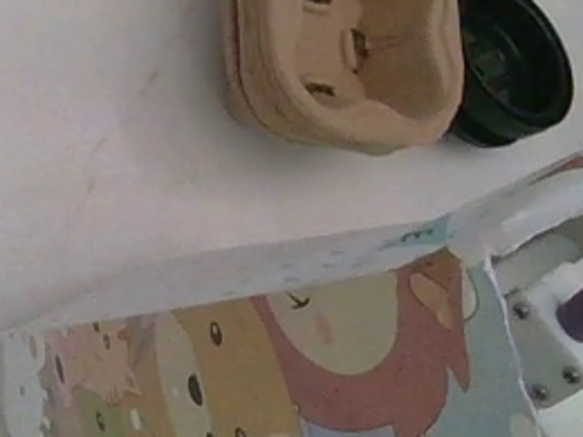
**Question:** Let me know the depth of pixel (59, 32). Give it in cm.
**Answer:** 37.4 cm

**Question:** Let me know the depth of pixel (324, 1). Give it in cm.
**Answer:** 42.3 cm

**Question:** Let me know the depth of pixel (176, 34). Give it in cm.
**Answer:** 40.9 cm

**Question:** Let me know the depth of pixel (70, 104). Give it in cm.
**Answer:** 37.3 cm

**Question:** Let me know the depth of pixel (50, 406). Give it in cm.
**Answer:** 27.0 cm

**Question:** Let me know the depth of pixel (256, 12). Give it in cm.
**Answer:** 35.9 cm

